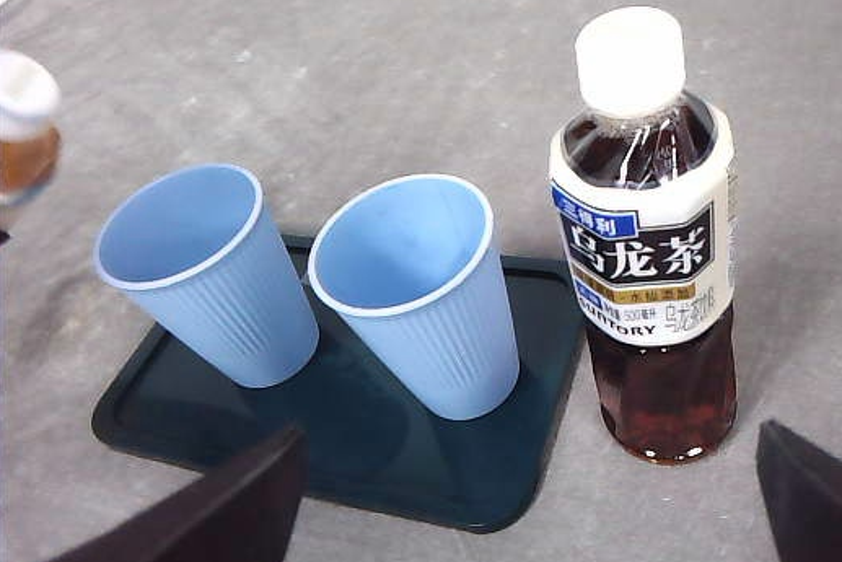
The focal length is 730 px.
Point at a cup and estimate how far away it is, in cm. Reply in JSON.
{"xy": [189, 248], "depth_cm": 39.8}
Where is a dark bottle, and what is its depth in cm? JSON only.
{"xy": [642, 176], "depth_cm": 22.0}
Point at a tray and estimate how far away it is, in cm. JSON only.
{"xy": [390, 456], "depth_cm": 37.1}
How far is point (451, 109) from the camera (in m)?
0.565
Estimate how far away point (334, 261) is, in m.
0.332
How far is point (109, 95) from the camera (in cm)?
67.9
